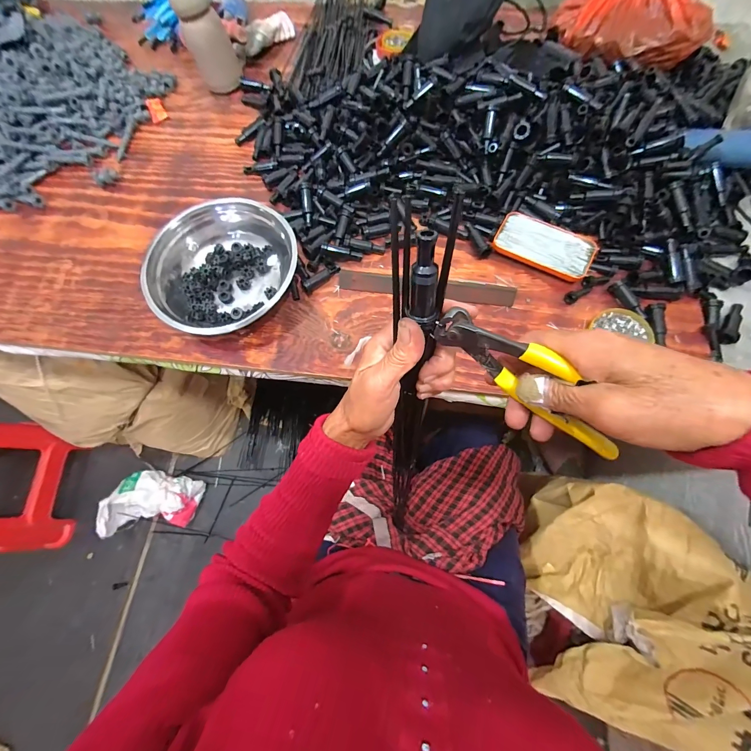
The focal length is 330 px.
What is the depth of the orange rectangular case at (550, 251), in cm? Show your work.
Edge pixels: (499, 227), (591, 264)
Actual size ≈ 15.8 cm
Size in the image = √((591 - 499)² + (264 - 227)²) = 99 px
Distance from the camera = focal length × actual size / size in the image = 330 × 15.8 / 99 = 52.7 cm
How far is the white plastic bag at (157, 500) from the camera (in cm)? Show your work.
Edge pixels: (98, 506), (205, 491)
Actual size ≈ 34.7 cm
Size in the image = √((205 - 98)² + (506 - 491)²) = 108 px
Distance from the camera = focal length × actual size / size in the image = 330 × 34.7 / 108 = 106.0 cm
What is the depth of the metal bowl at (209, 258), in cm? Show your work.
Edge pixels: (141, 266), (297, 266)
Actual size ≈ 23.5 cm
Size in the image = 297 - 141 = 156 px
Distance from the camera = focal length × actual size / size in the image = 330 × 23.5 / 156 = 49.7 cm
